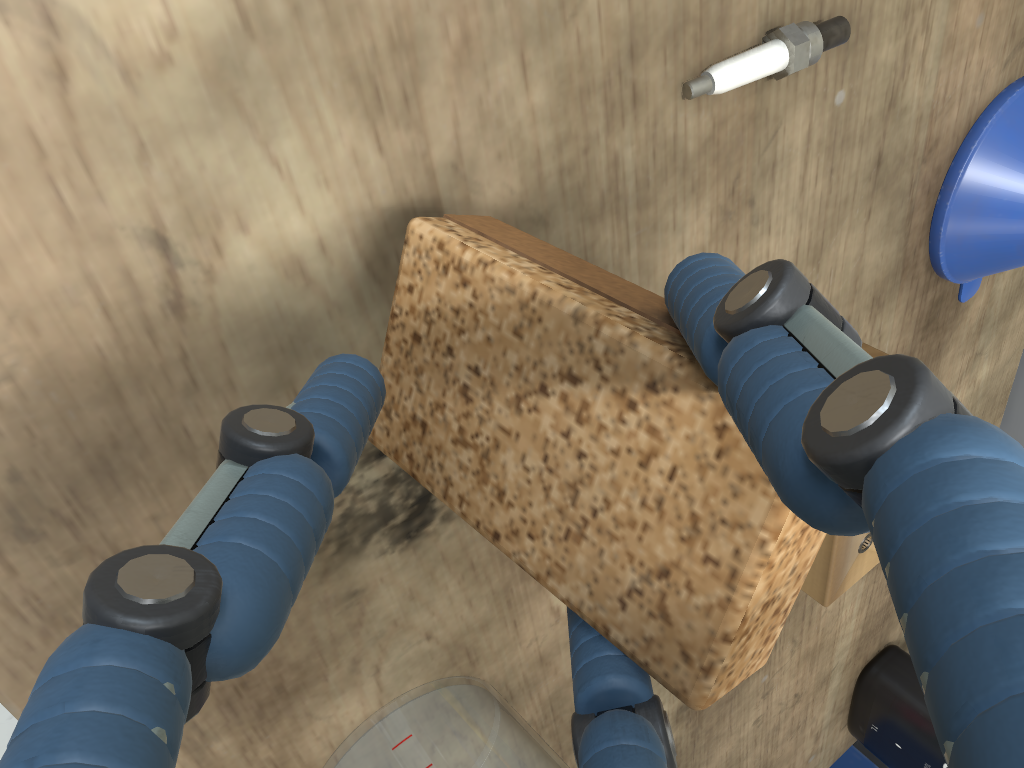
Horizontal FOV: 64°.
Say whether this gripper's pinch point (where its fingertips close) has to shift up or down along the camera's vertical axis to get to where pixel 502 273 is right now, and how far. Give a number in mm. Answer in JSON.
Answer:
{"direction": "up", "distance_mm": 38}

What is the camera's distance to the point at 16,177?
178mm

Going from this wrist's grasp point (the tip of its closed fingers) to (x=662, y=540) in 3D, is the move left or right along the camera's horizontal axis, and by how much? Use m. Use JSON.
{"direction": "right", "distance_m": 0.020}

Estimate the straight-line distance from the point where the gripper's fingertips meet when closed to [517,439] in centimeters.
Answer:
1.2

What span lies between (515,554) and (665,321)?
6.1cm

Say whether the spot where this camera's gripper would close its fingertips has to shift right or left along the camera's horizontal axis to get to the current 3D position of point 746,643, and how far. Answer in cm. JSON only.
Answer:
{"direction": "right", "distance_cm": 3.5}

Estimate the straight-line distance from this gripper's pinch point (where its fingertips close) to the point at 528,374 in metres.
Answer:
0.018

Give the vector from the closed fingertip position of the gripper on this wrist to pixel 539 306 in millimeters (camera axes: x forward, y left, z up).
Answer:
(0, 2, 31)

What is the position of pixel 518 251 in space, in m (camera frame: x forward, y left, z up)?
(0.183, -0.001, 0.030)

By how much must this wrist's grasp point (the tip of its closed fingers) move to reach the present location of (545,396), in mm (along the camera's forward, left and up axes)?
(2, 1, 12)

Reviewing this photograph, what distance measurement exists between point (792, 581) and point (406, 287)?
107 mm

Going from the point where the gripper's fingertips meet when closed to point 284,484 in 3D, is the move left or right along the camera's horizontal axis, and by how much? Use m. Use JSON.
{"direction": "left", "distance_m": 0.042}

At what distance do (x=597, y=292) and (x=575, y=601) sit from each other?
0.064 meters

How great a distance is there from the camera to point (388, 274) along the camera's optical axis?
24.6cm

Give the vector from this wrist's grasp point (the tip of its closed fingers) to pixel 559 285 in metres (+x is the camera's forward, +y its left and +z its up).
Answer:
(0.001, -0.002, 0.035)

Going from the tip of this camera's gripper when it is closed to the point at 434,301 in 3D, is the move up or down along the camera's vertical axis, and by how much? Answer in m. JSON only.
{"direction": "up", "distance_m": 0.034}

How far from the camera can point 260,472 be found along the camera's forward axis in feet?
0.407

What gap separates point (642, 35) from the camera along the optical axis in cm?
26.2

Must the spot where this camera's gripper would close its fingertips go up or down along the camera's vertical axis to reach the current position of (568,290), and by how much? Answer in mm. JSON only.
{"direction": "up", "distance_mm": 34}

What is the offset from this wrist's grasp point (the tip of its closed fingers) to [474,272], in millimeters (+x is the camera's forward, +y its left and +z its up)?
(12, 16, 39)
